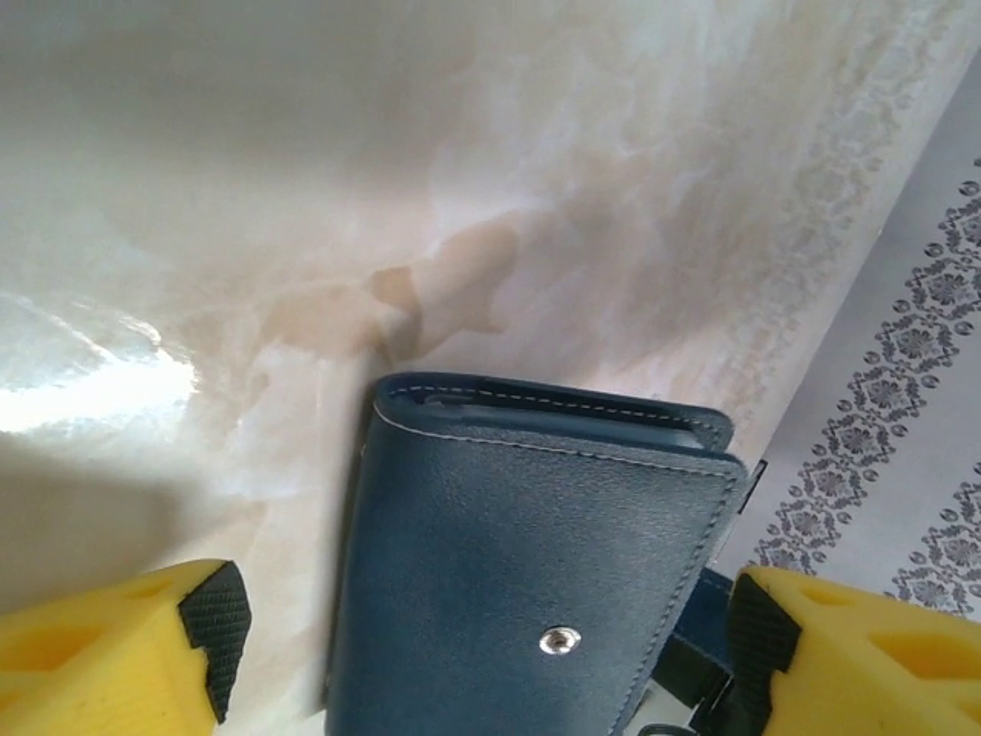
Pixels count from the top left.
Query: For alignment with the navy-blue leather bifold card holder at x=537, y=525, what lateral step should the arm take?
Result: 1.0 cm right
